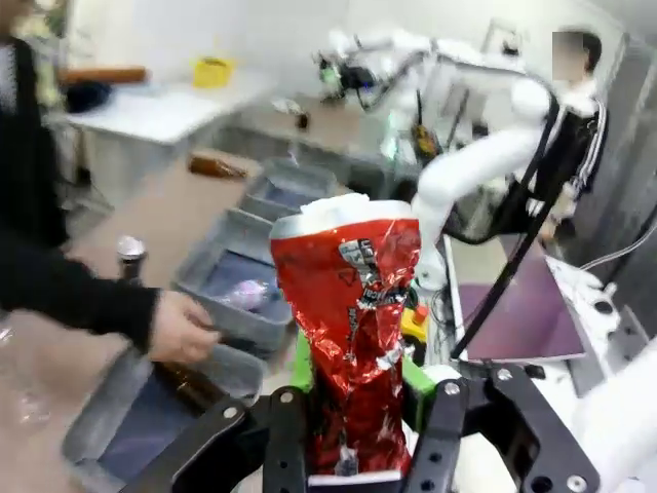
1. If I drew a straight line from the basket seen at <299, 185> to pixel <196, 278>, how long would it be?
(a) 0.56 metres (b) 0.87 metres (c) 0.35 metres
(a)
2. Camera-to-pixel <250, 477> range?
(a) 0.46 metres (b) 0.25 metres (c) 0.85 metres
(a)
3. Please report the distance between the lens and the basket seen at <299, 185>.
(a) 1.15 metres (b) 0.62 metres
(a)
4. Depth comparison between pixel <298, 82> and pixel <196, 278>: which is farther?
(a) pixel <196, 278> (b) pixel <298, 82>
(b)
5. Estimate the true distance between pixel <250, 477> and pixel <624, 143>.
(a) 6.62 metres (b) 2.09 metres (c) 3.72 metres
(c)
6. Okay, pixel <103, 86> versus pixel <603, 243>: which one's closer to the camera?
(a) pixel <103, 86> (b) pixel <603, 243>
(a)
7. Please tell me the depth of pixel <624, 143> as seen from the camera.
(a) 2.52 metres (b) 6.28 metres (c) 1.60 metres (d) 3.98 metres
(a)
